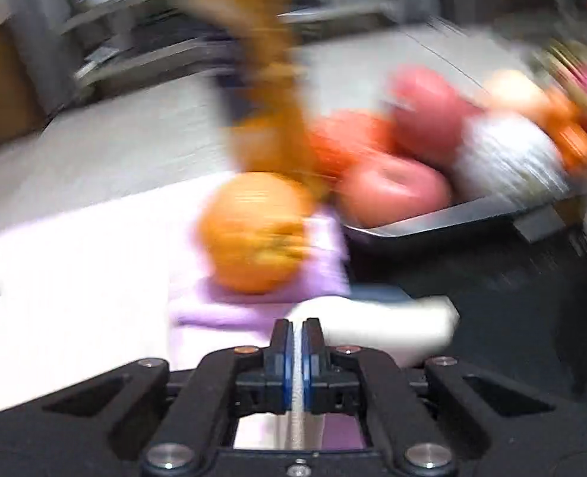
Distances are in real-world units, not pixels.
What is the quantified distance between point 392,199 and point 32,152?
5.314 ft

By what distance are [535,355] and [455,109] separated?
0.189 m

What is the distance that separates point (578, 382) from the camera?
0.661 feet

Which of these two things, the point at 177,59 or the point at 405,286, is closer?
the point at 405,286

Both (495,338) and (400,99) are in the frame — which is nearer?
(495,338)

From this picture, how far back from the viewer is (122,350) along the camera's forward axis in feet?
0.911

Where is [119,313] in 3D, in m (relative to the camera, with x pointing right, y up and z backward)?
(-0.127, -0.056, -0.303)

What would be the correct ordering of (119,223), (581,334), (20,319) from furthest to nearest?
(119,223) > (20,319) > (581,334)

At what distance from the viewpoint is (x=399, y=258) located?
0.286 m

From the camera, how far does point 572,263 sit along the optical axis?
25.9 cm

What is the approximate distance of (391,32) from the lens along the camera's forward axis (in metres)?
1.568

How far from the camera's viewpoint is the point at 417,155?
322mm

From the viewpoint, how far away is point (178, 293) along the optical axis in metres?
0.301

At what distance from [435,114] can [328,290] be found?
0.504ft

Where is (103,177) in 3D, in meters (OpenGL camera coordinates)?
(-0.553, 0.175, -1.198)

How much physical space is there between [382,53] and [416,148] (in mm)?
1257

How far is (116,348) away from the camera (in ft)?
0.916
